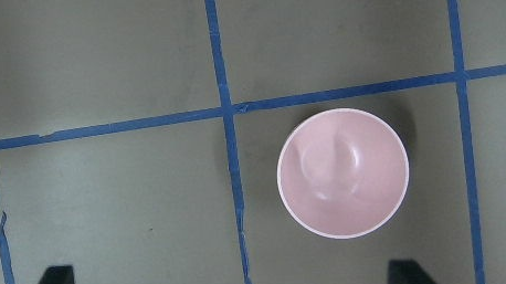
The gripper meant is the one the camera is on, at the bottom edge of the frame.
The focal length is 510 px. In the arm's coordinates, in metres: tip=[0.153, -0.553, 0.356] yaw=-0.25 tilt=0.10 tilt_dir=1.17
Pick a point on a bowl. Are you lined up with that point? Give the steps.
Bowl: at (344, 160)
Going straight down, the gripper lands at: (201, 144)
Error right in the image ≈ 0.142 m
Error up in the image ≈ -0.020 m
Image right, in the arm's axes = (cos(yaw), sin(yaw)) = (cos(-0.25), sin(-0.25)) = (0.969, -0.247)
Image up, in the arm's axes = (-sin(yaw), cos(yaw)) = (0.247, 0.969)
Move = error right × image right + error up × image up = 0.142 × (0.969, -0.247) + (-0.020) × (0.247, 0.969) = (0.133, -0.054) m
New position = tip + move = (0.153, -0.553) + (0.133, -0.054) = (0.286, -0.607) m
Length of the move = √(0.133² + (-0.054)²) = 0.144 m
Lined up (within 0.02 m)? 0.144 ≥ 0.02, so no
